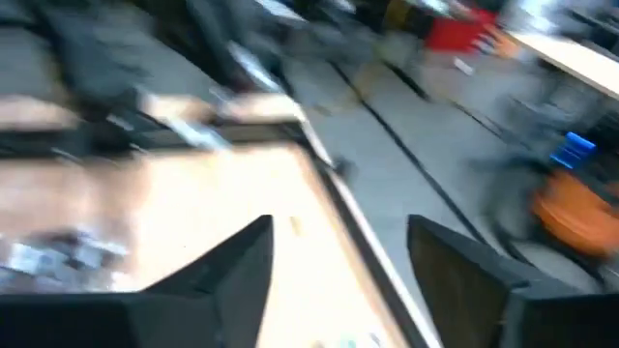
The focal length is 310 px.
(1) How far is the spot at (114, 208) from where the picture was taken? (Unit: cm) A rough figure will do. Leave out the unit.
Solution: 48
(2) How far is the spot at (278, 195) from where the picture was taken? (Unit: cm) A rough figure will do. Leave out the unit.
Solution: 57
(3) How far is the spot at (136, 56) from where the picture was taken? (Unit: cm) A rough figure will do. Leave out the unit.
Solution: 245
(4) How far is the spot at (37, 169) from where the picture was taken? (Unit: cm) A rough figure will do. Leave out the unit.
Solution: 49
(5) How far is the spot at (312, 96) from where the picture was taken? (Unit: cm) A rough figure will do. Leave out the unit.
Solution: 260
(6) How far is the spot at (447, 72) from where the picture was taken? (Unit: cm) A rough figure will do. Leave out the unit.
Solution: 373
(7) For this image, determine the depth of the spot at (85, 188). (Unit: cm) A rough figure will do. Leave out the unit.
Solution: 49
